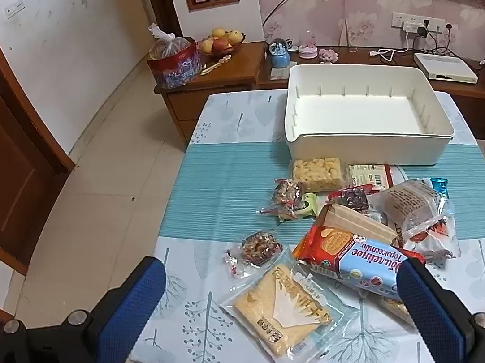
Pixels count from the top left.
If someone behind the camera can't find the yellow cake, should I say check to the left or right of the red-and-blue biscuit pack at column 358, row 259?
(A) right
(B) left
-> (B) left
Tapping the yellow cake on its left side as the camera sees it: will that move the yellow cake away from the wafer pack at column 356, row 219?
(A) yes
(B) no
-> (B) no
If the gripper were directly over the wafer pack at column 356, row 219 but should be over the small nut candy at column 260, row 248, which way should it shift to correct the error, right or left?
(A) left
(B) right
-> (A) left
